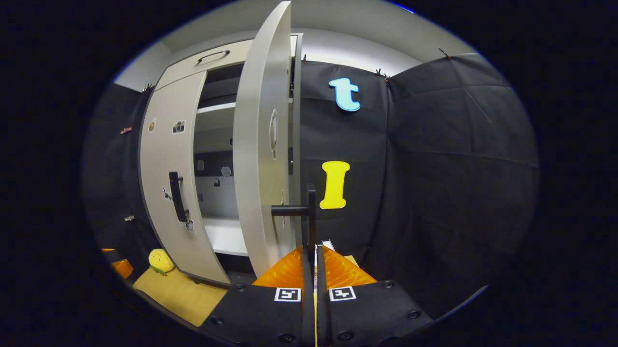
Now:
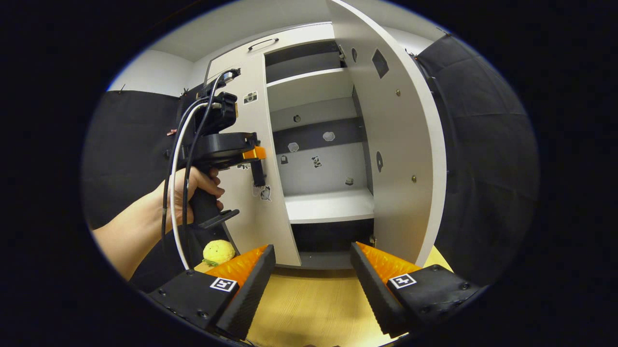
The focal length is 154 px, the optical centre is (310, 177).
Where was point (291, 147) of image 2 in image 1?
[224, 171]
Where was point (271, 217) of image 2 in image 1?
[196, 244]
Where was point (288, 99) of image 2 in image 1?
[225, 122]
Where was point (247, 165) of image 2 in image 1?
[171, 198]
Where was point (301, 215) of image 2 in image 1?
[221, 245]
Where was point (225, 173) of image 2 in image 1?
[157, 200]
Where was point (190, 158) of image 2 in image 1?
moved
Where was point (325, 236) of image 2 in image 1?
hidden
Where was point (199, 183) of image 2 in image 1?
moved
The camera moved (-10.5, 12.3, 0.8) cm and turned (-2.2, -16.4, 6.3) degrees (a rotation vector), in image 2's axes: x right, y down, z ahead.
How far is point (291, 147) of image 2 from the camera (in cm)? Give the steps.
Same point in image 1: (224, 171)
Lens distortion: too large to triangulate
Depth by eye ~ 66.1 cm
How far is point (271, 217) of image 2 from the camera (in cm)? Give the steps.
Same point in image 1: (196, 244)
Lens distortion: too large to triangulate
Depth by eye ~ 42.4 cm
